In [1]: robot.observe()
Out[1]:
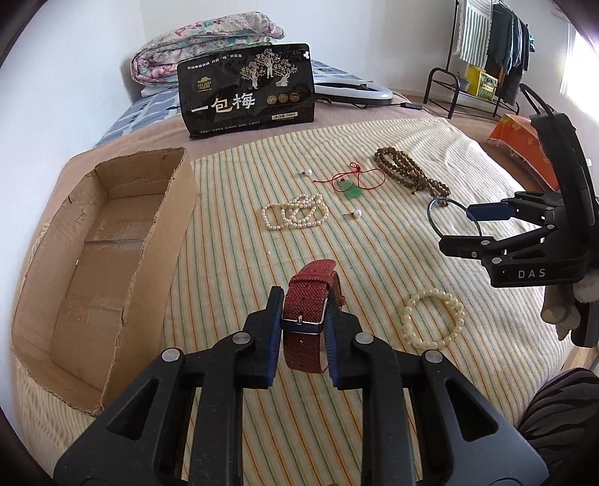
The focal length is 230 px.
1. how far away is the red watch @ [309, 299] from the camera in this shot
about 0.104m
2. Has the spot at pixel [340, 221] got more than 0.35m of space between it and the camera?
no
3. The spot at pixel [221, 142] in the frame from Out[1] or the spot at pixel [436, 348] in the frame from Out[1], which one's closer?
the spot at pixel [436, 348] in the frame from Out[1]
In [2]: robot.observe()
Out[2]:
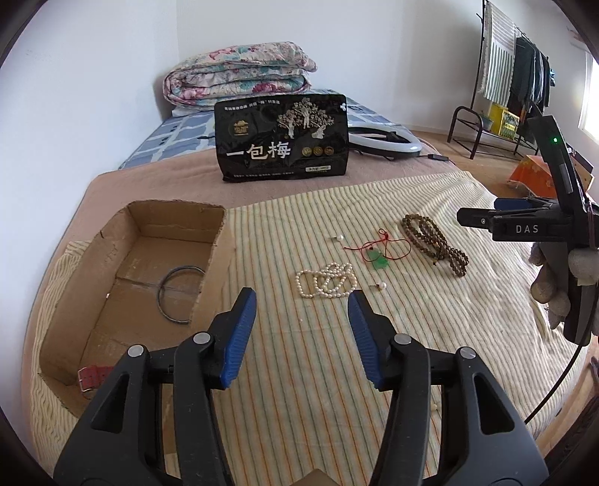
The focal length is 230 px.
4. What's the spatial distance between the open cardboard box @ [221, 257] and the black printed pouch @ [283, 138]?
about 0.250m
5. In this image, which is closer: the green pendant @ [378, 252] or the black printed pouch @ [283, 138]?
the green pendant
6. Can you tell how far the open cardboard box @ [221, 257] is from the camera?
about 0.226m
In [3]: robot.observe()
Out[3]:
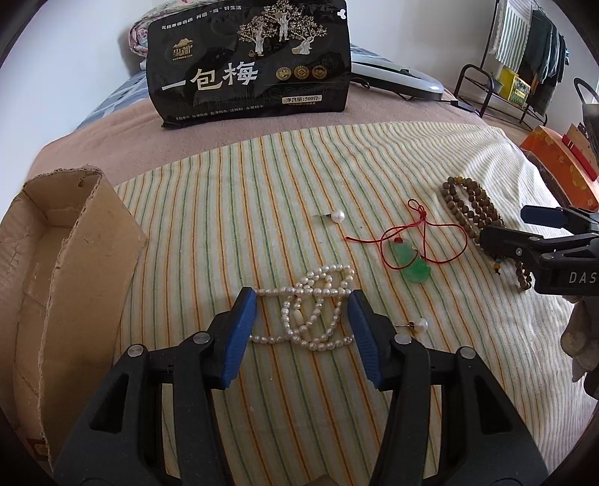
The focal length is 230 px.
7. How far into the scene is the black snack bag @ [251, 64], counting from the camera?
about 0.197m
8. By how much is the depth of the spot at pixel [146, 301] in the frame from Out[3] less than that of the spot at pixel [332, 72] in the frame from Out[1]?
0.712m
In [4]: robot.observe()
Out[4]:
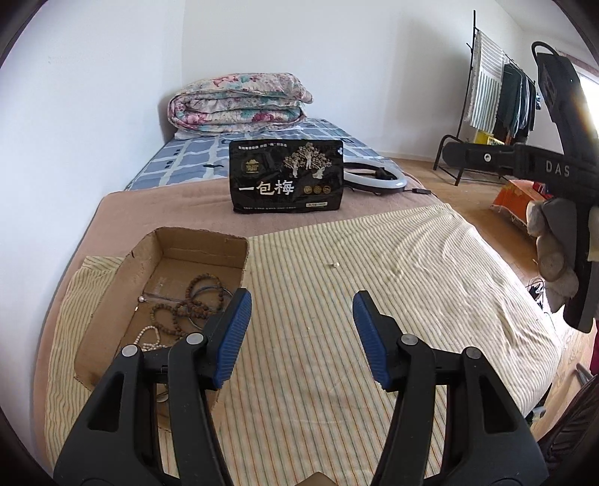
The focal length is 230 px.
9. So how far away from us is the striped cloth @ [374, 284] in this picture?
about 0.339m
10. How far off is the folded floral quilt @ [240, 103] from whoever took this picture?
about 0.985m
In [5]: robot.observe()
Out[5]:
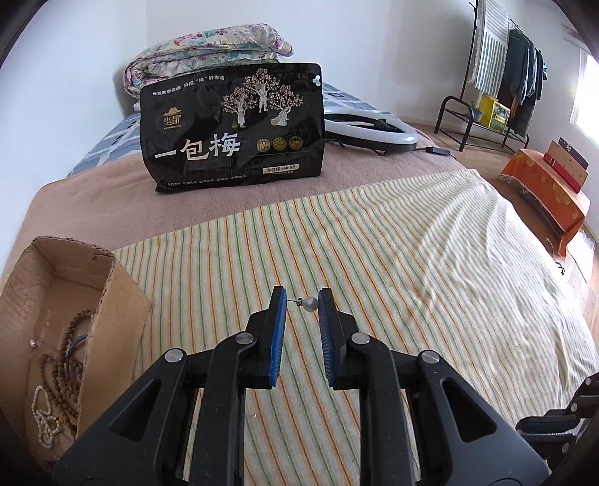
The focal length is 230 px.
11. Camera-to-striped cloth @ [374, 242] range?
about 0.221m
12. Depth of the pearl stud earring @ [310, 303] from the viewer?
about 0.121m
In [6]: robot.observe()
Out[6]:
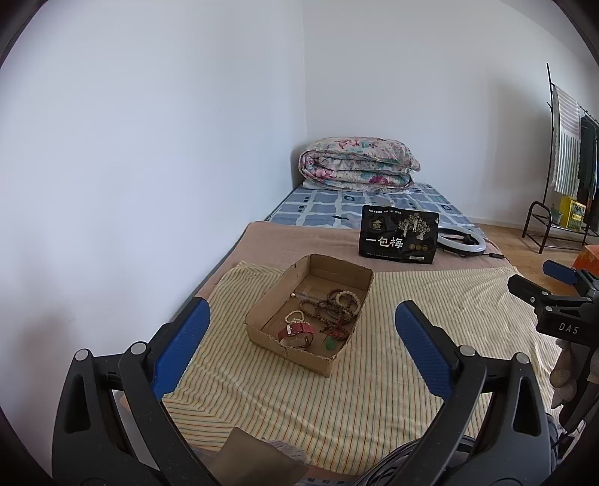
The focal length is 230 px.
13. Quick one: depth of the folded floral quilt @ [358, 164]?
about 1.303m
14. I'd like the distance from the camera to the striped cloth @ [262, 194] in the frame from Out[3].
about 0.161m
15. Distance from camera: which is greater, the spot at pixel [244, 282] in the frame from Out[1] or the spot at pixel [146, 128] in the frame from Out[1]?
the spot at pixel [146, 128] in the frame from Out[1]
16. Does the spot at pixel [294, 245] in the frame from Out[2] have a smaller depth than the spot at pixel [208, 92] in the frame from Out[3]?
no
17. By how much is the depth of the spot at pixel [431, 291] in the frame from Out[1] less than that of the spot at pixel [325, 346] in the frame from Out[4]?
0.084m
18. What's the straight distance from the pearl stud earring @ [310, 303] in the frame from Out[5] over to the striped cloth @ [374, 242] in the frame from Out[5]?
about 0.125m
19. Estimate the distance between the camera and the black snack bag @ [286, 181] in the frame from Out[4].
about 0.462m
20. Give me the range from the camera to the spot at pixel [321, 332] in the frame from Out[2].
about 0.206m
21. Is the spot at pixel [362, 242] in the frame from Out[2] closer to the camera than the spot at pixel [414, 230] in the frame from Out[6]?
yes
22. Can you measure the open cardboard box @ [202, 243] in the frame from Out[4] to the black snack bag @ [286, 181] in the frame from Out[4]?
about 0.219m
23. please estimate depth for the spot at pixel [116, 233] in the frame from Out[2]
about 0.236m
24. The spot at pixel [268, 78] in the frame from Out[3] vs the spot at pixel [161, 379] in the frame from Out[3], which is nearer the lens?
the spot at pixel [161, 379] in the frame from Out[3]
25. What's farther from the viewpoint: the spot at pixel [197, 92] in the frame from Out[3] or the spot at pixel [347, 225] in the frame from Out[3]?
the spot at pixel [197, 92] in the frame from Out[3]
